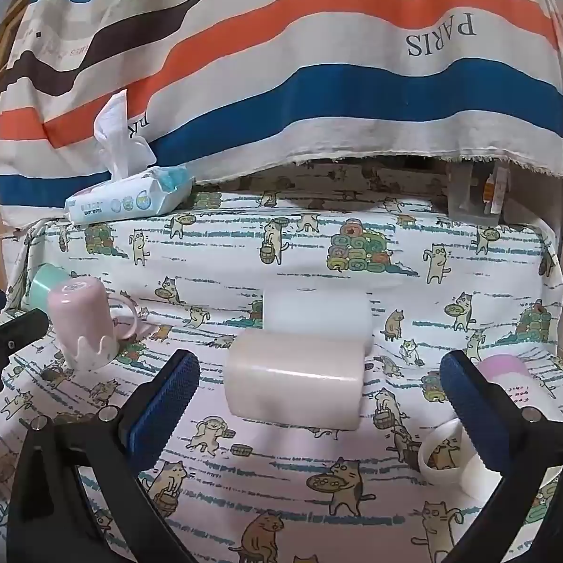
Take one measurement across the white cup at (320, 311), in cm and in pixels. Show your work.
True span ≈ 11.3 cm
Opposite edges: (263, 298), (373, 323)
Span in pixels = √((373 − 263)² + (323 − 298)²) = 113 px
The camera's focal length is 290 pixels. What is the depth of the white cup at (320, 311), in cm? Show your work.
Depth = focal length × true span ÷ span in pixels = 290 × 11.3 ÷ 113 = 29.0 cm
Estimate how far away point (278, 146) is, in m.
0.343
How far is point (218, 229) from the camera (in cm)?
34.2
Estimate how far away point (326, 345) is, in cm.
21.9
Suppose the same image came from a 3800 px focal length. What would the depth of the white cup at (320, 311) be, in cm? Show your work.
Depth = focal length × true span ÷ span in pixels = 3800 × 11.3 ÷ 113 = 380.0 cm
